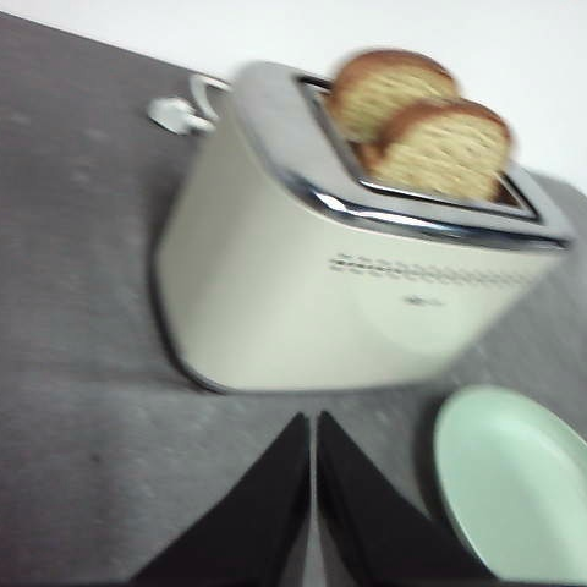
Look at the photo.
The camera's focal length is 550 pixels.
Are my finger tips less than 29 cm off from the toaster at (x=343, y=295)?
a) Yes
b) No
a
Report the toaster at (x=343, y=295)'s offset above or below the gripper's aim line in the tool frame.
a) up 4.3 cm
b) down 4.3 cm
b
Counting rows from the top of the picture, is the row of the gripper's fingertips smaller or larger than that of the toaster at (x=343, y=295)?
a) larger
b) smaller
a
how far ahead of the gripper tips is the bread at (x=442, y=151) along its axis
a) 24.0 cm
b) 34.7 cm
a
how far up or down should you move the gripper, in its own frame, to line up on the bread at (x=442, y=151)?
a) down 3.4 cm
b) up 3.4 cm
b
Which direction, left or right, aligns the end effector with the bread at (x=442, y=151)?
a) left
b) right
b
